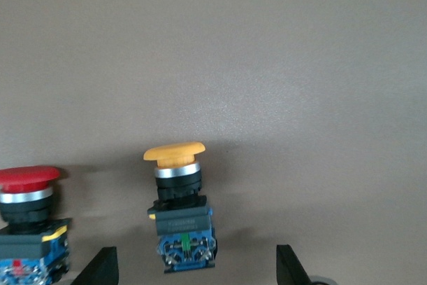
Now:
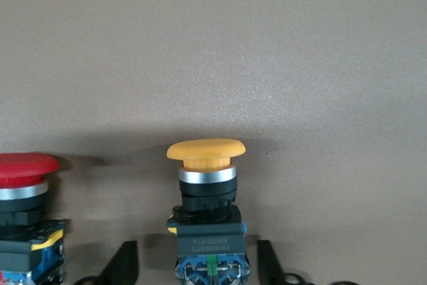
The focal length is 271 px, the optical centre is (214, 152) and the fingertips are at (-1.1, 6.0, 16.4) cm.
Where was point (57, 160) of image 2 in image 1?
[58, 170]
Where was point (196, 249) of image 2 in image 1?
[171, 230]
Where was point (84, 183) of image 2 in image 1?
[82, 187]
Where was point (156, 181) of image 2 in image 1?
[139, 180]
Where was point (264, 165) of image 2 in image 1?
[227, 161]
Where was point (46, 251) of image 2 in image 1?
[54, 242]
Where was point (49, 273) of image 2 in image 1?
[57, 262]
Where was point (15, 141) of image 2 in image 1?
[24, 157]
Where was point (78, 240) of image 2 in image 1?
[79, 234]
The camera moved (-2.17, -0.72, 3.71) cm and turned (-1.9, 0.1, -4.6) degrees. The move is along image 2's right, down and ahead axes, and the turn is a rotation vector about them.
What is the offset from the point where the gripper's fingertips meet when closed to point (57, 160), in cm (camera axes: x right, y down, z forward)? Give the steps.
Match in image 1: (58, 170)
Lens distortion: small
Without the rotation = (58, 170) rotated by (1.9, -0.1, 4.6) degrees = (57, 148)
Shift in y = 148 − 160 = -12 px
Pixels from centre = 148 − 152 = -4 px
Depth = (focal length × move down − pixels from centre × move ahead) / shift = (271 × (-0.72) − (-4) × 3.71) / (-12) = (-195.12 − (-14.84)) / (-12) = -180.28 / (-12) = 15.0 cm
Right of the camera = (x − centre x) × depth / focal length = (57 − 214) × 15.0 / 271 = -8.7 cm
Down from the camera = (y − centre y) × depth / focal length = (160 − 152) × 15.0 / 271 = 0.4 cm
Offset = (right, down, depth) − fingertips = (-8.7, 0.4, 15.0) − (-1.1, 6.0, 16.4) = (-7.6, -5.6, -1.4) cm
Between the fingers? no
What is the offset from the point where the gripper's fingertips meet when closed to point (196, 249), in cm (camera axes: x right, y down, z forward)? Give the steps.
Match in image 1: (171, 230)
Lens distortion: small
Without the rotation = (171, 230) rotated by (1.9, -0.1, 4.6) degrees = (165, 217)
Shift in y = 217 − 249 = -32 px
Pixels from centre = 217 − 152 = 65 px
Depth = (focal length × move down − pixels from centre × move ahead) / shift = (271 × (-0.72) − 65 × 3.71) / (-32) = (-195.12 − 241.15) / (-32) = -436.27 / (-32) = 13.6 cm
Right of the camera = (x − centre x) × depth / focal length = (196 − 214) × 13.6 / 271 = -0.9 cm
Down from the camera = (y − centre y) × depth / focal length = (249 − 152) × 13.6 / 271 = 4.9 cm
Offset = (right, down, depth) − fingertips = (-0.9, 4.9, 13.6) − (-1.1, 6.0, 16.4) = (0.2, -1.1, -2.8) cm
Between the fingers? maybe
